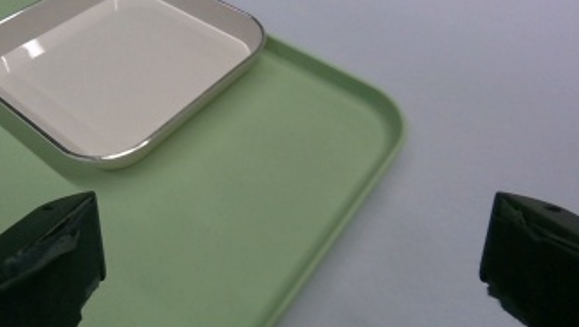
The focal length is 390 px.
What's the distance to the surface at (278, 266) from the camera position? approx. 182 millimetres
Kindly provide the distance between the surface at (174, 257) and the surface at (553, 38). approx. 326 millimetres
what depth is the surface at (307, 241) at approx. 191 millimetres
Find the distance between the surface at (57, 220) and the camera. approx. 69 millimetres
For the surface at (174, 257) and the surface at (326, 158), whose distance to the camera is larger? the surface at (326, 158)
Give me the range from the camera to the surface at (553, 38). approx. 319 millimetres
